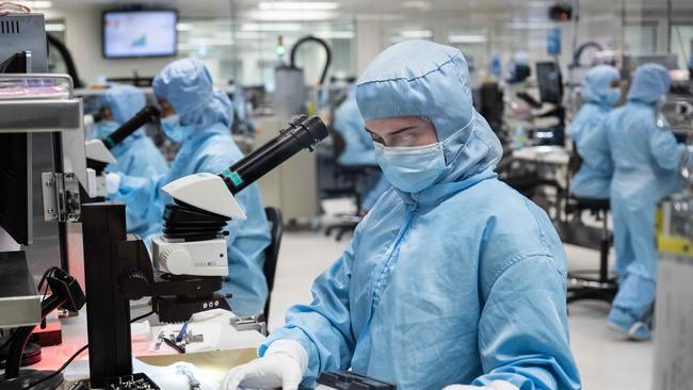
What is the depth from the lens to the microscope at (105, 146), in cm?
275.6
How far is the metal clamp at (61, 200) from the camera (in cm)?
172.5
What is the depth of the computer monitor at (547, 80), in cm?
560.2
